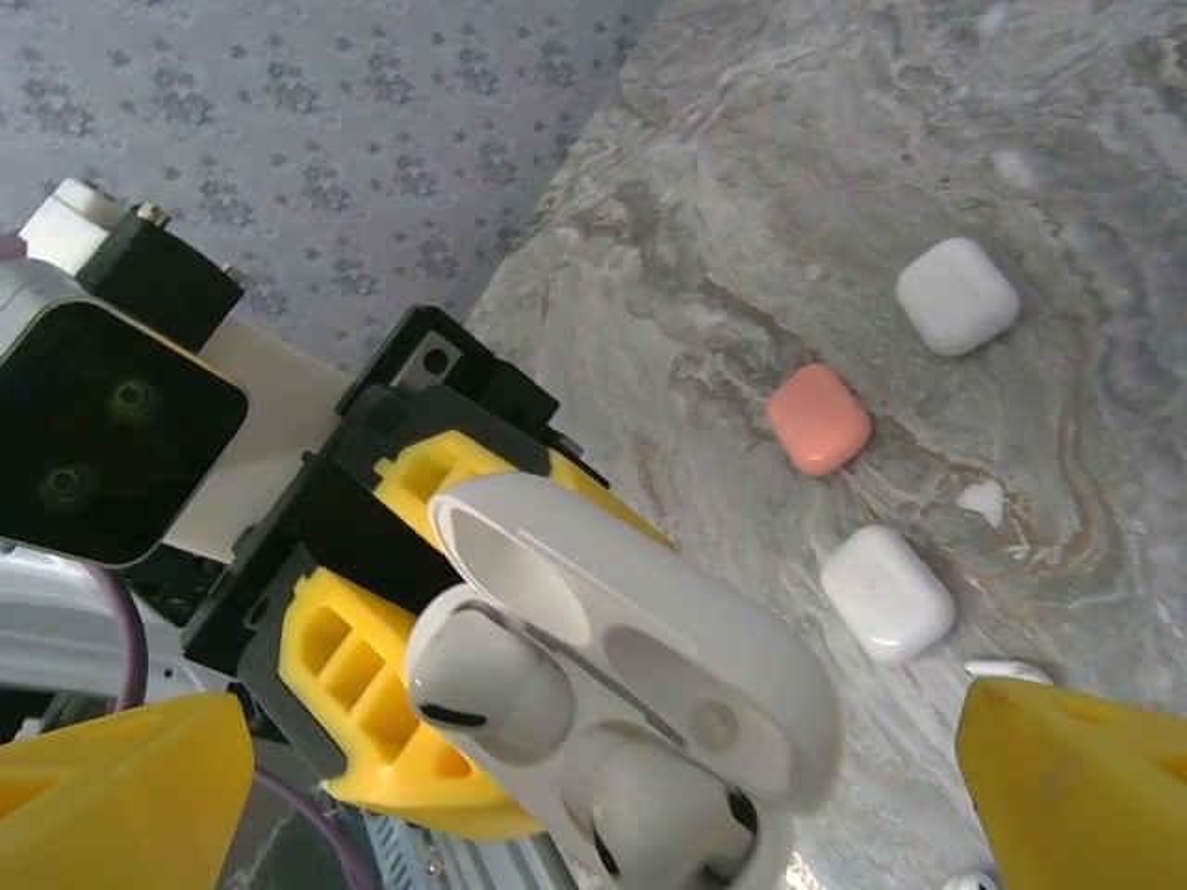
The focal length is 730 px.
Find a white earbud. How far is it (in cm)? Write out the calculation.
Pixel: (479, 681)
Edges: (418, 645), (562, 737)
Apparent size = sqrt((562 - 418)^2 + (737 - 645)^2) = 171 px
Actual size ≈ 2.3 cm
Depth = focal length * actual size / apparent size = 730 * 2.3 / 171 = 9.8 cm
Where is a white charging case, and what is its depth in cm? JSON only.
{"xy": [739, 690], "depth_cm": 8.0}
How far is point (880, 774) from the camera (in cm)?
31.1
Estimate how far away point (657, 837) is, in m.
0.089
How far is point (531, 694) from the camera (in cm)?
9.8
